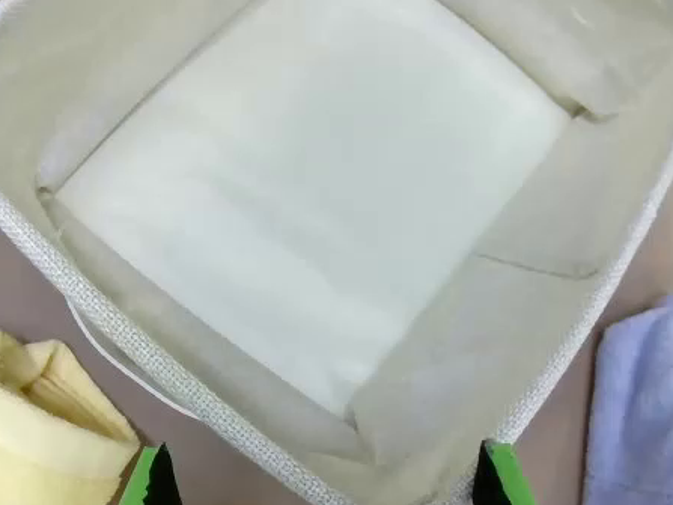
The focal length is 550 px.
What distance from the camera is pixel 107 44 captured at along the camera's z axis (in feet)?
0.712

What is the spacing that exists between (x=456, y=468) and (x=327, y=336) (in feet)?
0.418

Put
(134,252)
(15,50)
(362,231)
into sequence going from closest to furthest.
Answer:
(15,50), (134,252), (362,231)

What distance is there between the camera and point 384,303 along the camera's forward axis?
273 millimetres

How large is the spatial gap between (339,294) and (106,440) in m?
0.131

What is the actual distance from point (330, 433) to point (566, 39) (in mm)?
256

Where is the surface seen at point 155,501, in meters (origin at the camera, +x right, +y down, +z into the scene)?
(-0.044, 0.059, 0.117)

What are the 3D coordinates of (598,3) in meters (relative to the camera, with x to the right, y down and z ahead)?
(0.144, -0.140, 0.259)

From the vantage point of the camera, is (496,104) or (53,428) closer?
(53,428)

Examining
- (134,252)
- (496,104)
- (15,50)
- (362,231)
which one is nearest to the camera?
(15,50)

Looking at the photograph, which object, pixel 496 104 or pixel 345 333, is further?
pixel 496 104

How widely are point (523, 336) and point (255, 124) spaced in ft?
0.590

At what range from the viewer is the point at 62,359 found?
0.769 ft

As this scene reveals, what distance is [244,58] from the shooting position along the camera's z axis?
0.299m

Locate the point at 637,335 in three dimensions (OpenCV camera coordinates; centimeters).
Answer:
(16.8, 4.3, 27.1)

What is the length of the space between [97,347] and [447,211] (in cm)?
19.5

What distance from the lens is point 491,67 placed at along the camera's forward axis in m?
0.325

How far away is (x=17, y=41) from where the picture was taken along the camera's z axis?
164 millimetres

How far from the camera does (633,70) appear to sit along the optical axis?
0.263 metres

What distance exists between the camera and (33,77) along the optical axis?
18.6 centimetres

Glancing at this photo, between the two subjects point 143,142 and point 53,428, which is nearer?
point 53,428

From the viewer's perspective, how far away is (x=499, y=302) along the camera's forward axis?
9.11 inches

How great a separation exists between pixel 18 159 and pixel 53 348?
0.090 m
